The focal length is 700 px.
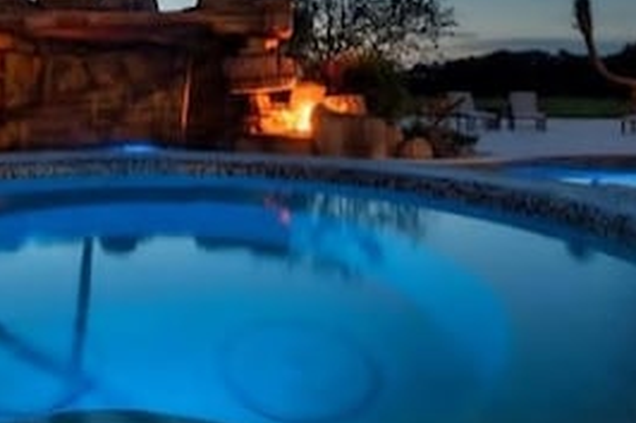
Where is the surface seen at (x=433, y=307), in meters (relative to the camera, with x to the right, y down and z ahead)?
(0.76, 0.64, 5.56)

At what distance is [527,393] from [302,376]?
1.10 m

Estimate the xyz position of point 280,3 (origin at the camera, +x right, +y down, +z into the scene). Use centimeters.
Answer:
(-56, -316, 1049)

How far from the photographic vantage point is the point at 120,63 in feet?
35.1

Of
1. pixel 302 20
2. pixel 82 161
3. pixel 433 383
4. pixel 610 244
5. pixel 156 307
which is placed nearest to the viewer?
pixel 433 383

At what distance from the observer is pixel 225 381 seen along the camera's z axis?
4024 millimetres

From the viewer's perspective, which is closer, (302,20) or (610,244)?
(610,244)

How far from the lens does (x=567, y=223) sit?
6.99 m

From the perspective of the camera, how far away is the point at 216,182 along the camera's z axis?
27.9 feet

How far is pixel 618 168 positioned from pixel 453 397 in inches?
300

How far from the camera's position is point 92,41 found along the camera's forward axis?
1048 cm

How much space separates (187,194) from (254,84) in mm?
3246

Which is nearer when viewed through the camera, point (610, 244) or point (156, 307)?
point (156, 307)

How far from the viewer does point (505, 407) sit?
378 centimetres

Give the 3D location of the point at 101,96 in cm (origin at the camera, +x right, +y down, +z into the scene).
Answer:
(-343, -180, 1062)

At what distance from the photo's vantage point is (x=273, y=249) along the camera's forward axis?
21.9ft

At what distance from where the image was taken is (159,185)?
27.3 feet

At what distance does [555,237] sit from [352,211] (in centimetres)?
190

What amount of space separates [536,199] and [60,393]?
5.05m

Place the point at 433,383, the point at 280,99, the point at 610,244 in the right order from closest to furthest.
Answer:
the point at 433,383, the point at 610,244, the point at 280,99

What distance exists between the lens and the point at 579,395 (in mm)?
3921

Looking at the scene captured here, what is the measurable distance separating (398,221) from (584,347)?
2951 mm

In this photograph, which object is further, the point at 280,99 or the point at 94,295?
the point at 280,99
